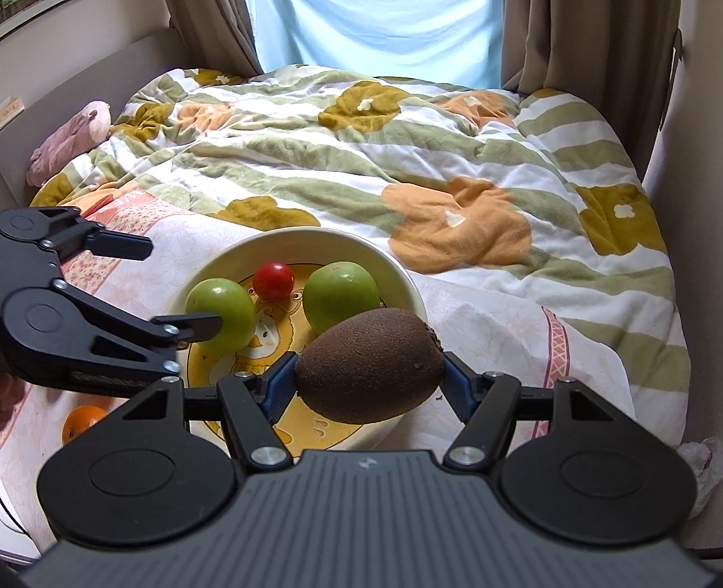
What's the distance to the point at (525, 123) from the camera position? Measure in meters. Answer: It's 0.805 meters away.
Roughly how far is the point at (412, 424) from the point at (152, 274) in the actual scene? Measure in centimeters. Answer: 29.5 centimeters or so.
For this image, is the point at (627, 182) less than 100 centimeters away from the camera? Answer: Yes
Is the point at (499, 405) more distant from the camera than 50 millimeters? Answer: Yes
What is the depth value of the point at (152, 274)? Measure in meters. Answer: The point at (152, 274) sits about 0.307 meters away.
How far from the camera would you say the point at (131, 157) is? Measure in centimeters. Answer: It's roughly 86.3 centimeters from the lens.
